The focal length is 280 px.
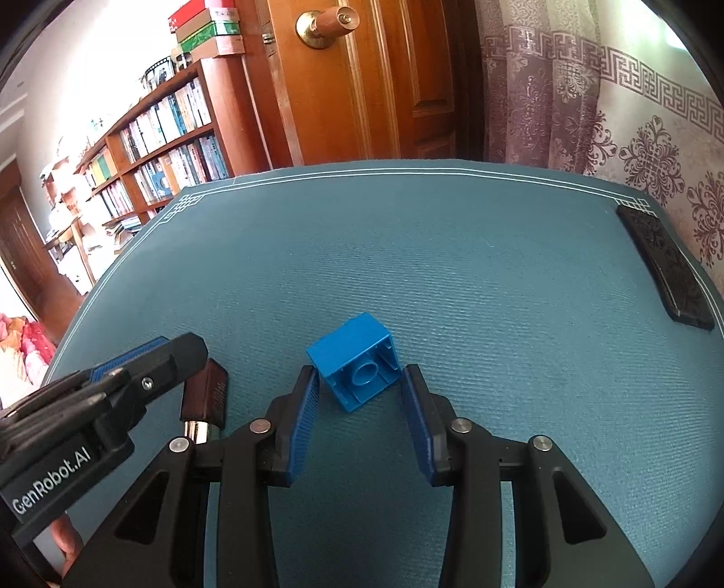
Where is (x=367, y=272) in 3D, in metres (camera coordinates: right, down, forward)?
(0.007, -0.019, 0.182)

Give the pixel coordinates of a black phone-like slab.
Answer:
[663,269]

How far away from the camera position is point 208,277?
0.213 m

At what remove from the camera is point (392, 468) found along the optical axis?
9.9cm

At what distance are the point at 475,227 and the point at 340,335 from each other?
0.150 m

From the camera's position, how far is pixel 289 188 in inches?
11.94

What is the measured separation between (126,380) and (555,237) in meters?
0.272

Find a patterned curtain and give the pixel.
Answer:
[588, 91]

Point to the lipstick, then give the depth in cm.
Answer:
(206, 398), 11.6 cm

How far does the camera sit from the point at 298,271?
19.5 centimetres

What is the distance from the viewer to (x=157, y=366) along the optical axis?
8.1 centimetres

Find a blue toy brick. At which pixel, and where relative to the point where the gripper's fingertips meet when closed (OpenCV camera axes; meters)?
(355, 362), offset (-0.002, -0.013, -0.022)

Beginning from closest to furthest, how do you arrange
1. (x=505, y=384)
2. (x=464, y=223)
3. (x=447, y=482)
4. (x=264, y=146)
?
(x=447, y=482)
(x=505, y=384)
(x=464, y=223)
(x=264, y=146)

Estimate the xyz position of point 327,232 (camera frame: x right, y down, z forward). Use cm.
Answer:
(-2.4, -5.7, 22.3)

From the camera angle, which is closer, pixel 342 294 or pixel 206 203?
pixel 342 294

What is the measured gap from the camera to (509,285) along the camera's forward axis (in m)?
0.155

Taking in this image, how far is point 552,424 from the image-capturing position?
0.310ft

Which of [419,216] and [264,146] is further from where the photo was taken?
[264,146]

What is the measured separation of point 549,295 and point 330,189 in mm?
235

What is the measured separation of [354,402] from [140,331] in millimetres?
196

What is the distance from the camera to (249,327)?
0.548 feet
